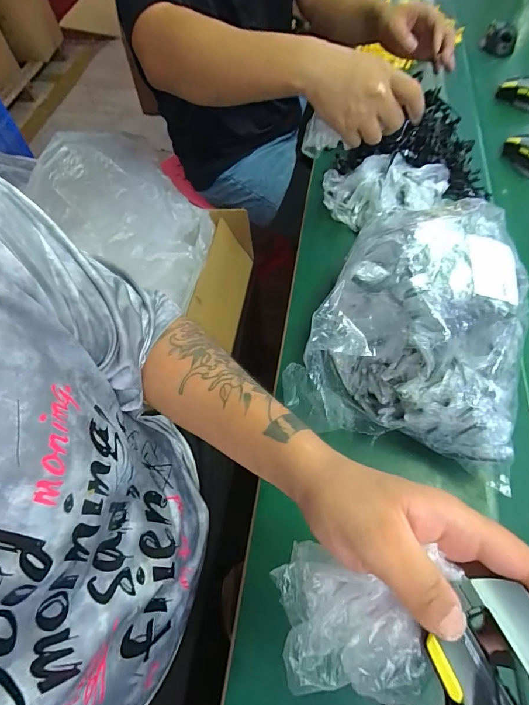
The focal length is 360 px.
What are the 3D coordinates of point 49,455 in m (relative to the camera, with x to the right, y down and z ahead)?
(-0.126, 0.060, 0.214)

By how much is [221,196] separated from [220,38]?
1.456 feet

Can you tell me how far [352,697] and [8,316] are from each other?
40.9cm

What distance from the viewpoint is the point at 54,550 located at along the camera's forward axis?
21.7 cm

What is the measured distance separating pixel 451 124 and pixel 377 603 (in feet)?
2.309

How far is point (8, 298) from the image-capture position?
197 mm

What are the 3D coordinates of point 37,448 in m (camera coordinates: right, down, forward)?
(-0.129, 0.054, 0.207)

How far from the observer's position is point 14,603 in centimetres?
20.7

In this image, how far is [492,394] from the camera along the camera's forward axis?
0.339 metres

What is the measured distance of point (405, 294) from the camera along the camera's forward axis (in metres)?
0.351

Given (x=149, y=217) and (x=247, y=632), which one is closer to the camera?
(x=247, y=632)

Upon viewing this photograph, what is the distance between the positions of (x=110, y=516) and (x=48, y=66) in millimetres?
2783

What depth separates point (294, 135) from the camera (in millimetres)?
912

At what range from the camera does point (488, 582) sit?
0.194 meters

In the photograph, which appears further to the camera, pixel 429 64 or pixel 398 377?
pixel 429 64

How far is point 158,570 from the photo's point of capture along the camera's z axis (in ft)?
1.075

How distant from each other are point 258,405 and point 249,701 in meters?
0.275

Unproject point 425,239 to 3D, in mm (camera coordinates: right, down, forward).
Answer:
(162, -114, 366)

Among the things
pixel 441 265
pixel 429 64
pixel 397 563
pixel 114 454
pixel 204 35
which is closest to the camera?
pixel 397 563

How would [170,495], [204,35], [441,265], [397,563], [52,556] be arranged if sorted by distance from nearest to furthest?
[397,563] < [52,556] < [441,265] < [170,495] < [204,35]

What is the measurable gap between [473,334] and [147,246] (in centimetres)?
55.9

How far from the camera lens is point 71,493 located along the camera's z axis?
0.228 m

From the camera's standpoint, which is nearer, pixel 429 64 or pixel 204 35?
pixel 204 35
